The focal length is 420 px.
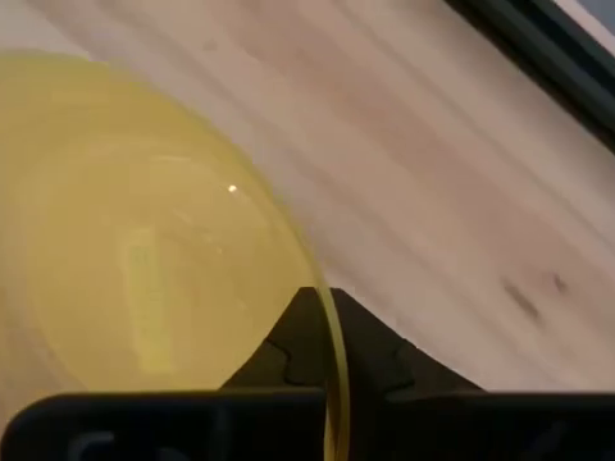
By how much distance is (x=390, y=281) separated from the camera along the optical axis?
21.6 centimetres

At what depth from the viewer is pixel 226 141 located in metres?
0.201

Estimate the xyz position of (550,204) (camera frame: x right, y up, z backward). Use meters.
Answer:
(0.129, 0.014, -0.225)

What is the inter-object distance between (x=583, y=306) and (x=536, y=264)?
36mm

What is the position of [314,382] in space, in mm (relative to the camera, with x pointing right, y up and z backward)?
(1, -22, -60)

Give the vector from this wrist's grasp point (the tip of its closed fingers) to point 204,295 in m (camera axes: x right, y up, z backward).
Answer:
(-0.044, -0.004, -0.041)

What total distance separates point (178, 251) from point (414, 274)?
124 millimetres

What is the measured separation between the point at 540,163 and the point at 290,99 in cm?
13.6

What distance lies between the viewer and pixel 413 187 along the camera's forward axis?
215 millimetres

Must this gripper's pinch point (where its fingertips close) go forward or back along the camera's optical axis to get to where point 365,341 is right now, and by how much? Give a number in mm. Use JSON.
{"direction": "back", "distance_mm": 34}

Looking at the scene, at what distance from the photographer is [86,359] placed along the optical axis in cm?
15.5

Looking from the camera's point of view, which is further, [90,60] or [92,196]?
[90,60]

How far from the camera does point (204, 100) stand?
207mm

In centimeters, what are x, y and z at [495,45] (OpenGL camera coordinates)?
(9.7, 9.6, -21.9)

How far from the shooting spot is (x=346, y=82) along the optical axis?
0.688 feet

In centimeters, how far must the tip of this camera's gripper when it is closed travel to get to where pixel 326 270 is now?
10.6

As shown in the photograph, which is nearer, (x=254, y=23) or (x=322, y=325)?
(x=322, y=325)

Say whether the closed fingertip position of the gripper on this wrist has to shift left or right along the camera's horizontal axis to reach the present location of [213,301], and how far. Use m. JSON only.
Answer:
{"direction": "left", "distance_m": 0.041}

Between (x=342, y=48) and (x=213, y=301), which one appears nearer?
(x=213, y=301)

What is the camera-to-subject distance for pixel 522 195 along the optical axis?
22.3 centimetres

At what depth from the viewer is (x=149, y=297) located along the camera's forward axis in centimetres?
15.2

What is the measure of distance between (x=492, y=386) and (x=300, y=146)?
0.166 meters

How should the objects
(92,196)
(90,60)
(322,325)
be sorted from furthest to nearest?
(90,60), (92,196), (322,325)

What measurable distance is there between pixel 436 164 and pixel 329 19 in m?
0.090

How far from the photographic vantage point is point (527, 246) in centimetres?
22.4

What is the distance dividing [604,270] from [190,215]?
0.220 meters

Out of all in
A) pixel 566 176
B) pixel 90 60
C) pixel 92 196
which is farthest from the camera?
pixel 566 176
